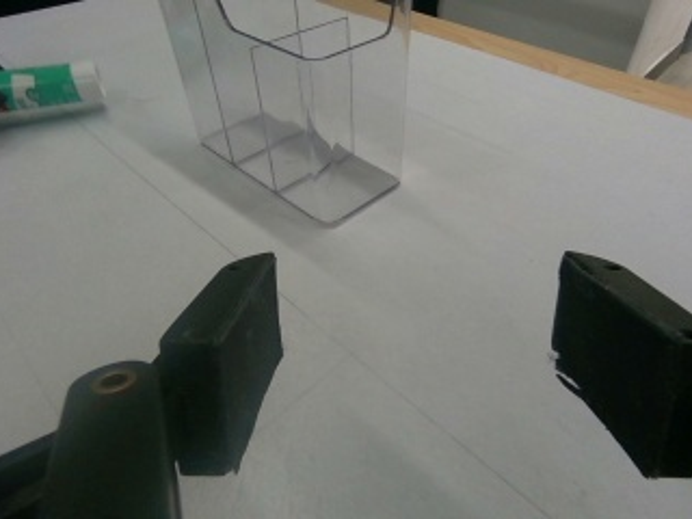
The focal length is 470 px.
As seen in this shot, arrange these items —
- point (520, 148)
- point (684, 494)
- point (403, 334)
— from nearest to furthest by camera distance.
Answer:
point (684, 494) → point (403, 334) → point (520, 148)

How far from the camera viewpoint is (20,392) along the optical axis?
0.604ft

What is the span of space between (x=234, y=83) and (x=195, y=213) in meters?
0.07

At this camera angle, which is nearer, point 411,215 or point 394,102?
point 394,102

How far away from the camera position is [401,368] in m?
0.18

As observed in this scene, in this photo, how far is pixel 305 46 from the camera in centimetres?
25.1

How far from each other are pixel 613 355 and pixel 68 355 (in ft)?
0.65

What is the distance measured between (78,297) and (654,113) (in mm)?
373

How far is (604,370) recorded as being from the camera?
82 mm

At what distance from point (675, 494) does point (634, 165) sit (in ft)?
0.66

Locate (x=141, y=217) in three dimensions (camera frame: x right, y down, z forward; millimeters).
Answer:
(-108, -22, 257)

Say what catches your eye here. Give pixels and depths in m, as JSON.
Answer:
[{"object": "tube", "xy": [37, 87], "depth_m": 0.315}, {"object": "holder", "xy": [290, 98], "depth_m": 0.203}]

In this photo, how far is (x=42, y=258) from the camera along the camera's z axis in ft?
0.78

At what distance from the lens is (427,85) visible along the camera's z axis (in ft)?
1.18

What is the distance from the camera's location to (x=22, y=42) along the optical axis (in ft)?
1.46

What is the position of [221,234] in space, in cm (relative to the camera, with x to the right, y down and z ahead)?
(-6.3, -1.3, 24.4)

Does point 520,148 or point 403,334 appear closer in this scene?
point 403,334

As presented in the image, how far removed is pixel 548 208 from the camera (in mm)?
249
